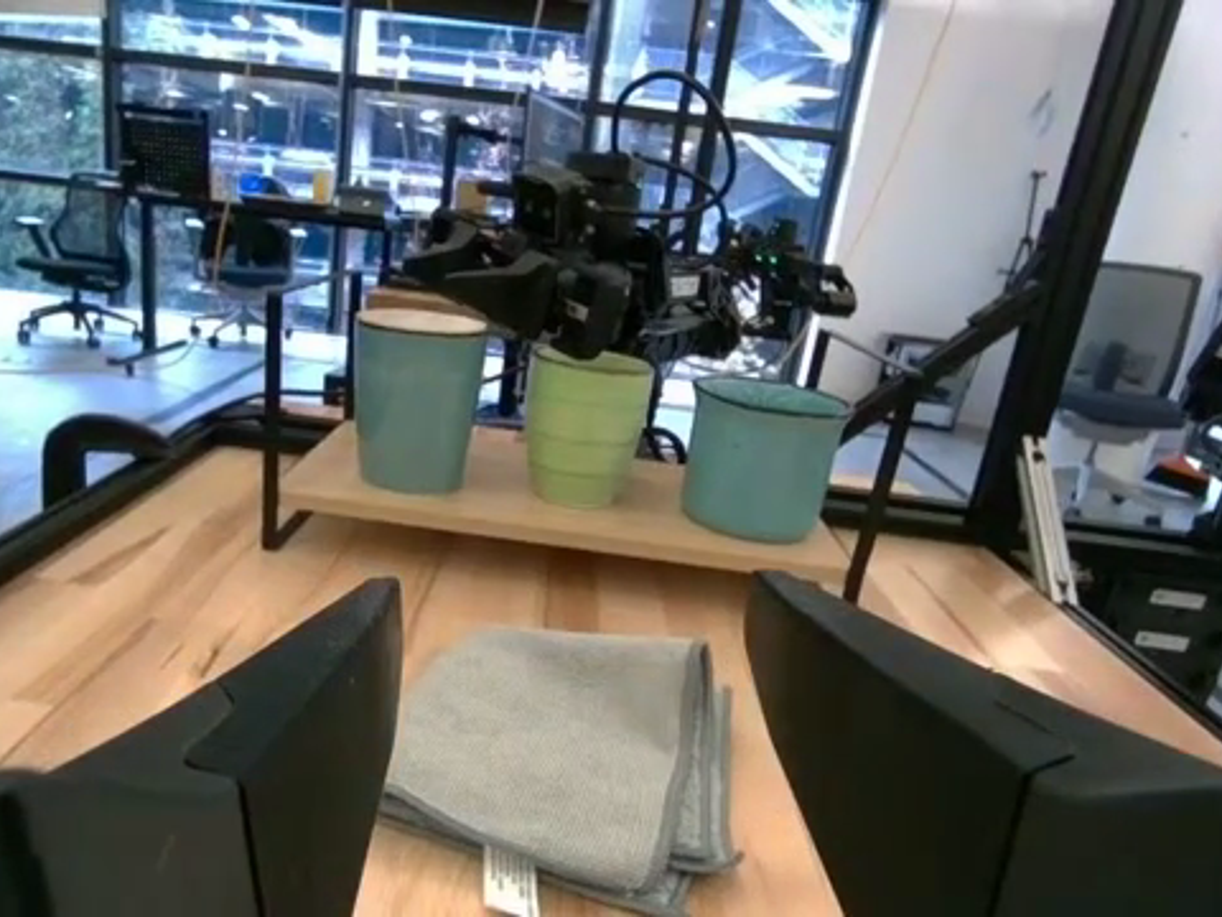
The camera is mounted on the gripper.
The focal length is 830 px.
how wide the teal-blue mug at <421, 347> is?
Answer: Around 8.6 centimetres
Estimate how far from the lens the cloth at <563, 739> is.
Answer: Around 38.4 centimetres
how long is the teal-blue mug at <421, 347> actually, not in the image
Answer: Around 12.7 centimetres
What's the camera depth reading for the teal-blue mug at <421, 347>?
Answer: Around 55.0 centimetres
Can you measure the cloth at <563, 739> to the teal-blue mug at <421, 347>?
Answer: Around 27.7 centimetres
